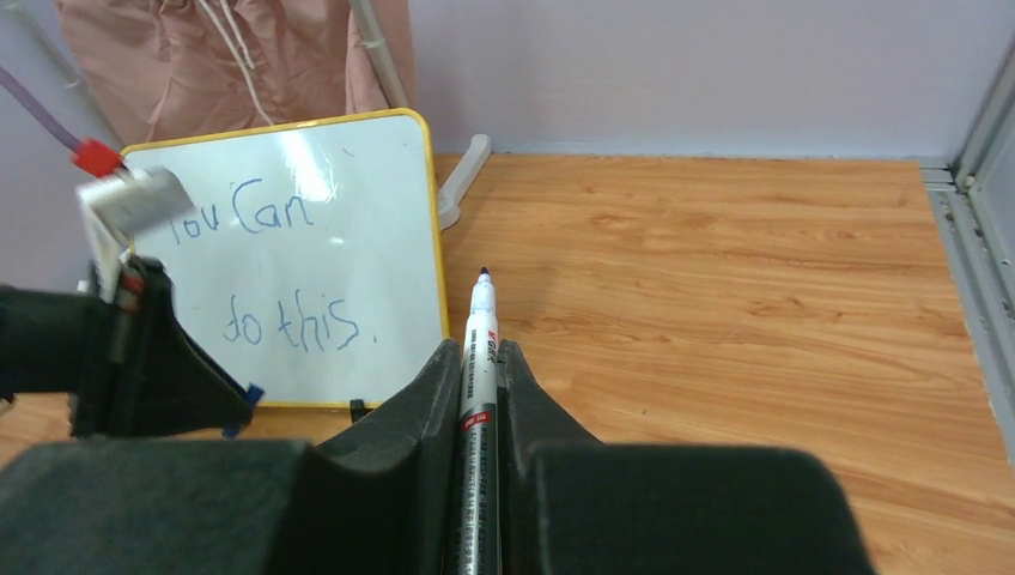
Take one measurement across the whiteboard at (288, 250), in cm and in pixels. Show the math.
Real span ≈ 27.4 cm
Endpoints: (274, 127), (306, 404)
Span in pixels = √((306 − 274)² + (404 − 127)²) = 279 px
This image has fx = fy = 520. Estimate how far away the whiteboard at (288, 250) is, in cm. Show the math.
Depth = focal length × real span / span in pixels = 520 × 27.4 / 279 = 51.1 cm
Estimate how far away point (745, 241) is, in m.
0.600
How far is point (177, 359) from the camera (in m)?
0.309
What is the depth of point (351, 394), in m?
0.510
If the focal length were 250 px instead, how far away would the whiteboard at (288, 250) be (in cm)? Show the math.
Depth = focal length × real span / span in pixels = 250 × 27.4 / 279 = 24.6 cm
